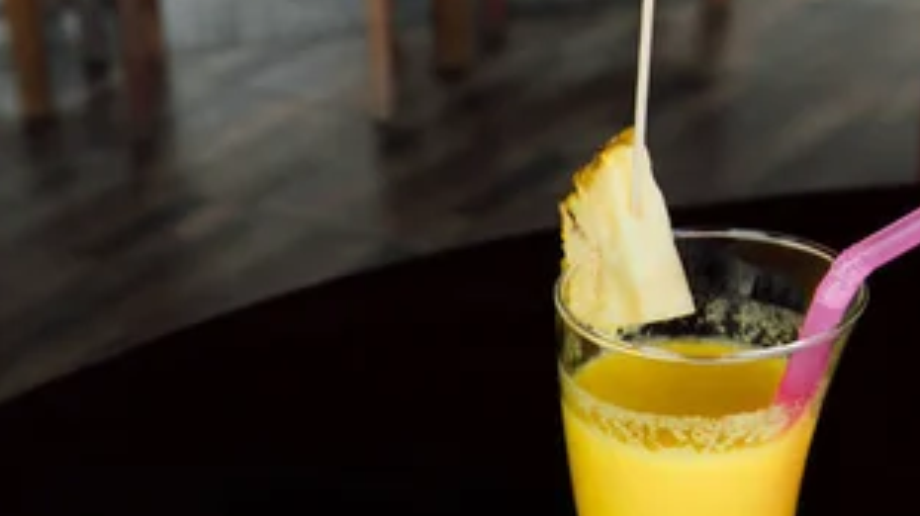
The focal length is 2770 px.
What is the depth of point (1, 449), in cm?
91.3
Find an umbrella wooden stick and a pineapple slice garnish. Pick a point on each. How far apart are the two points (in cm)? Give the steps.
Umbrella wooden stick: pixel (645, 63), depth ≈ 65.1 cm
Pineapple slice garnish: pixel (621, 244), depth ≈ 67.2 cm
Offset in the image plane ≈ 4.1 cm
Depth offset = 67.2 - 65.1 = 2.1 cm
Distance = sqrt(offset in the image plane^2 + depth offset^2) = sqrt(4.1^2 + 2.1^2) = 4.6 cm
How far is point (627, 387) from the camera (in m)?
0.697
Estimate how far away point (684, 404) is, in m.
0.691
